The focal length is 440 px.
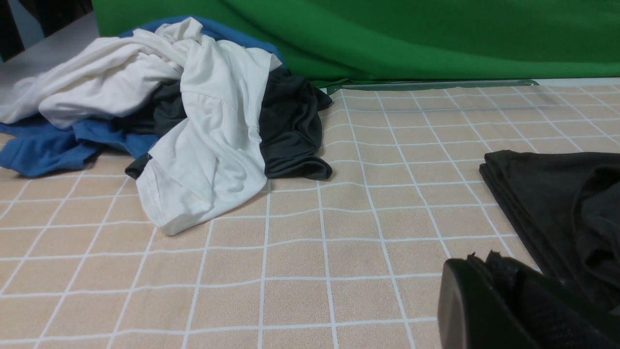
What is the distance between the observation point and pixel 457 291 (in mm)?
102

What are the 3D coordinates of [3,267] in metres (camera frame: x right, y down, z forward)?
(-0.237, 0.068, 0.338)

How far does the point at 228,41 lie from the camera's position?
1.752 feet

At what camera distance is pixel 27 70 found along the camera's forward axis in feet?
2.307

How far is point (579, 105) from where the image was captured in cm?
55.3

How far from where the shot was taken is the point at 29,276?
0.329 meters

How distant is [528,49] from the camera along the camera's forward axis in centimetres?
61.9

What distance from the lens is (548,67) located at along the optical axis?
626 mm

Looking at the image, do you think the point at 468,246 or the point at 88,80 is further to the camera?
the point at 88,80

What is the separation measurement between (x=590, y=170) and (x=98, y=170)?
0.475 meters

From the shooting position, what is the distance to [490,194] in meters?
0.401

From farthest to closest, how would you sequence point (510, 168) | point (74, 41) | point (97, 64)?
point (74, 41), point (97, 64), point (510, 168)

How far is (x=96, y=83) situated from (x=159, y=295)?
0.979 feet

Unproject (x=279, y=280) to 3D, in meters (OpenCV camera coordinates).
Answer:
(-0.024, 0.074, 0.319)

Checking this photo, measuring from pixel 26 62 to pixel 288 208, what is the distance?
61.4cm

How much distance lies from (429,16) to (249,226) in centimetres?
40.7

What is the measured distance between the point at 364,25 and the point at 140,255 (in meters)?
0.430

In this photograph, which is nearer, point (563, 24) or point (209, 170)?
point (209, 170)

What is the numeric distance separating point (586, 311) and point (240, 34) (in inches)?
20.92

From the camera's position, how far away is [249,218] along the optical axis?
1.245ft

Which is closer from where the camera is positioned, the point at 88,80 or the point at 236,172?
the point at 236,172

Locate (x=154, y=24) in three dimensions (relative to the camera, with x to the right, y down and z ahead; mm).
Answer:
(-204, -201, 572)

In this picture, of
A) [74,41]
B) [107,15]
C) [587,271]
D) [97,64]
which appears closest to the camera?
[587,271]
